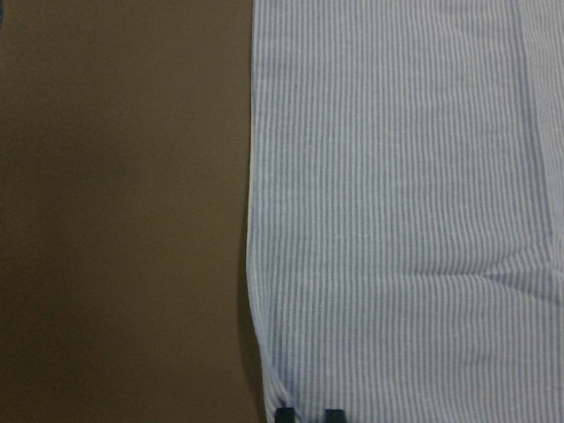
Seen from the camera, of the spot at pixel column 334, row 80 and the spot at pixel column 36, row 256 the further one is the spot at pixel column 334, row 80.
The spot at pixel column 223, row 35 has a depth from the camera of 7.5 inches.
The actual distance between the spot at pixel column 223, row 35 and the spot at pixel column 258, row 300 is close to 4.8 inches.
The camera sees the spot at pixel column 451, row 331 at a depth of 6.6 inches.
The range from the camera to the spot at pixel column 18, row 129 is 6.8 inches.
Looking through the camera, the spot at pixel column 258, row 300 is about 6.5 inches away.
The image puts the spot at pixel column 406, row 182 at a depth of 7.1 inches.
